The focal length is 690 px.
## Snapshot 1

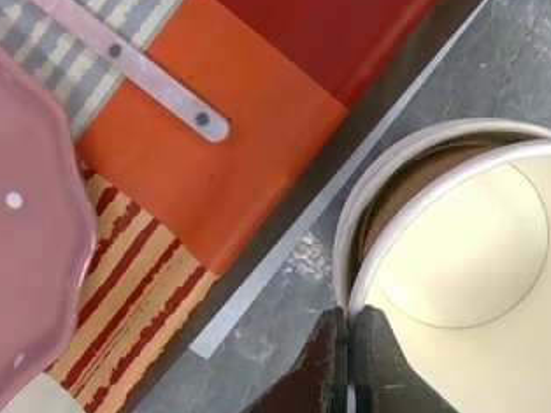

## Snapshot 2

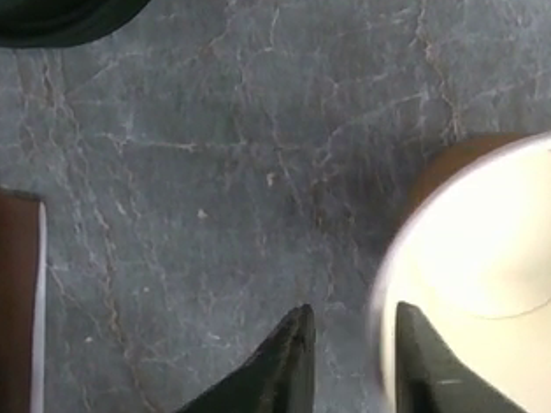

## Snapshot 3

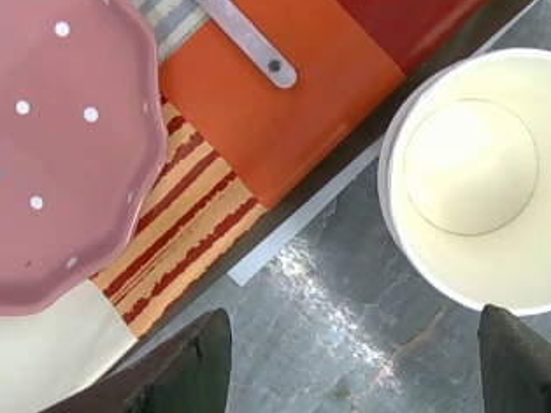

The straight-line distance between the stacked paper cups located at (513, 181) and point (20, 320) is 25 cm.
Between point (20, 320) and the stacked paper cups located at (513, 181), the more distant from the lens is point (20, 320).
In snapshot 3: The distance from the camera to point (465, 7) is 32 cm.
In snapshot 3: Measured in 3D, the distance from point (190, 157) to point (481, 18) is 16 cm.
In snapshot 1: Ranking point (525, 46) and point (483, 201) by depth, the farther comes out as point (525, 46).
